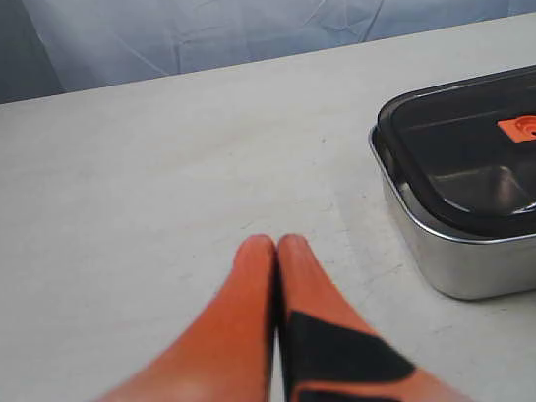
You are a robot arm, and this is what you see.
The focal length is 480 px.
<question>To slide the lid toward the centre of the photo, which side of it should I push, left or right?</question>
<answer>right</answer>
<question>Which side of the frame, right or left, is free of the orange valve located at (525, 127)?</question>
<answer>left</answer>
